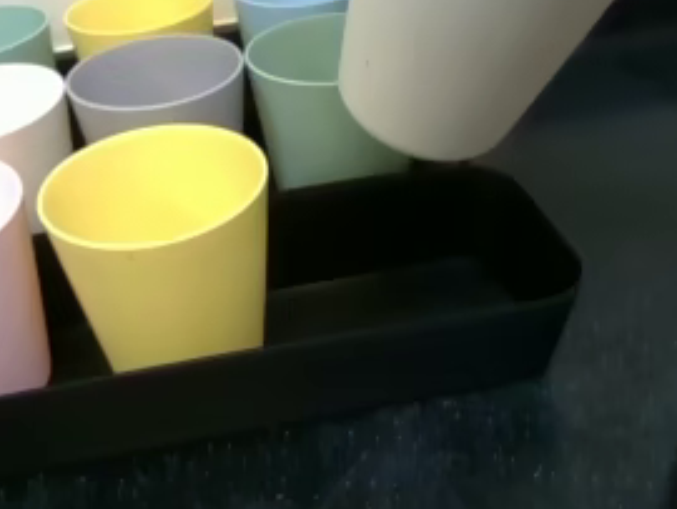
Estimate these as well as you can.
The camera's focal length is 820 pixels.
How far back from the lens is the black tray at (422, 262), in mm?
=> 350 millimetres
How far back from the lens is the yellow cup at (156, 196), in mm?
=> 293 millimetres
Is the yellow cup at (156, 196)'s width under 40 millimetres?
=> no
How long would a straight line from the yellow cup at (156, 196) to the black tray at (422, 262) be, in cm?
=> 12.6 centimetres
